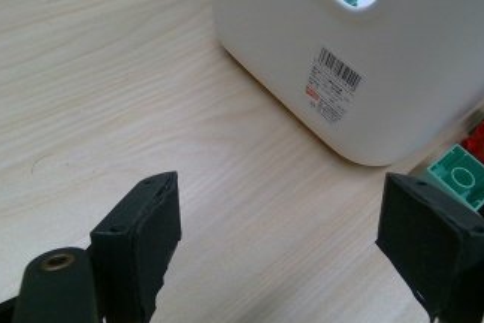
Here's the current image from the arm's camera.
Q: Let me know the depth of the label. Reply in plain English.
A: About 16 cm.
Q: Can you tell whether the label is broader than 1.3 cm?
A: Yes
